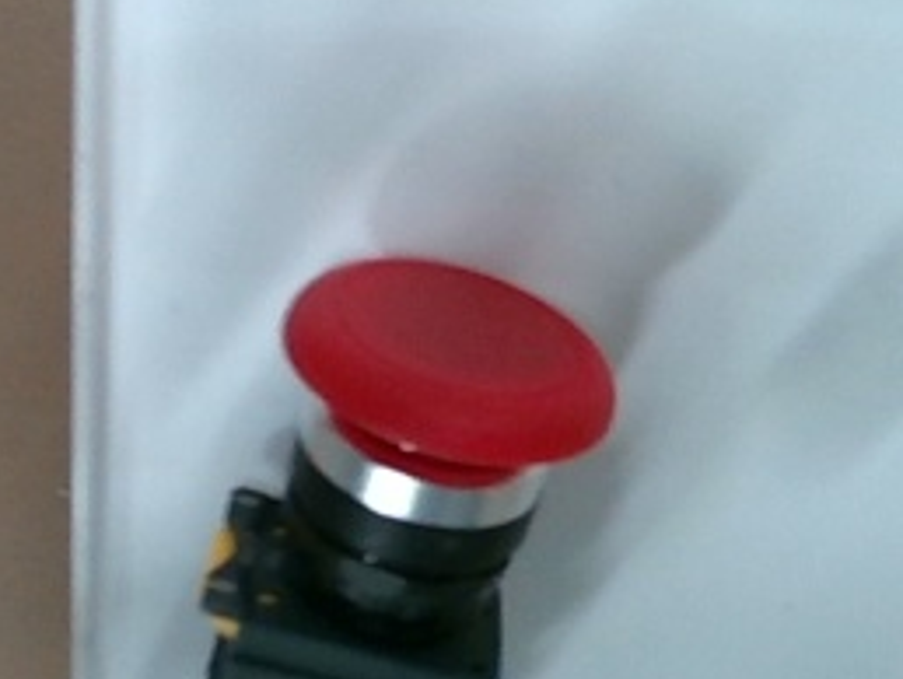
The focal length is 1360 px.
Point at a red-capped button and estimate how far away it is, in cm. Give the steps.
Location: (453, 376)
Endpoints: (288, 315), (603, 430)
Size in pixels = √((603 - 288)² + (430 - 315)²) = 335 px
True size ≈ 3.8 cm
Depth = focal length × true size / size in pixels = 1360 × 3.8 / 335 = 15.4 cm
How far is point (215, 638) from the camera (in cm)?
18.4
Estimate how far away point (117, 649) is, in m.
0.198
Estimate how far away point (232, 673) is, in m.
0.171
